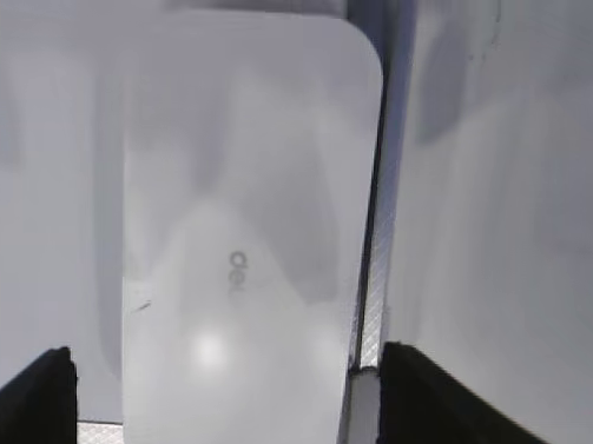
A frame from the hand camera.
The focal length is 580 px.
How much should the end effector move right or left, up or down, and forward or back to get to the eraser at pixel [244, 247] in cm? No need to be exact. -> Right by 1 cm, up by 1 cm, forward by 5 cm
